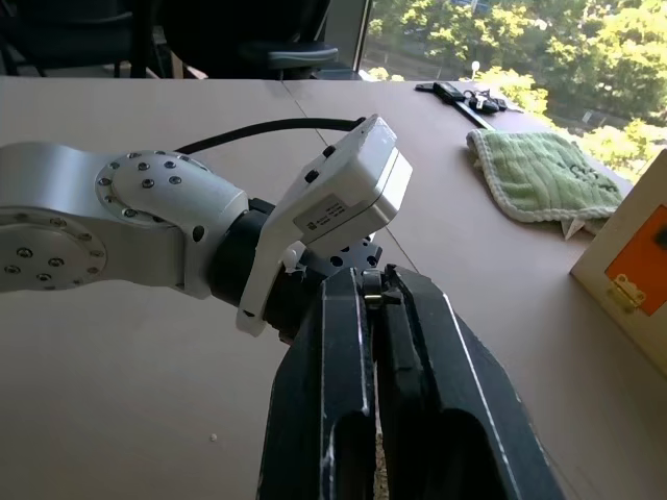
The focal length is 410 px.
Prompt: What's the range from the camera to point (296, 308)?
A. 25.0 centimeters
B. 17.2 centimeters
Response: B.

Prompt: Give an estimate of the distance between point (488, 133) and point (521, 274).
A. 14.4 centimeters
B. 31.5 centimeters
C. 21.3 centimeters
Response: C.

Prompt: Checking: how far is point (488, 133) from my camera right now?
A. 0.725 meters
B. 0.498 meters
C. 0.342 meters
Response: B.

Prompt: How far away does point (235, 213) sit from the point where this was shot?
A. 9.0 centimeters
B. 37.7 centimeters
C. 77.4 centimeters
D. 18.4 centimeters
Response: D.

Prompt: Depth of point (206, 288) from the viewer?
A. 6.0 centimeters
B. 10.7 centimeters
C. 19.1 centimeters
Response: C.

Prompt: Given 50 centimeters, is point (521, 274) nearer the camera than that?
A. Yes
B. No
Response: A.

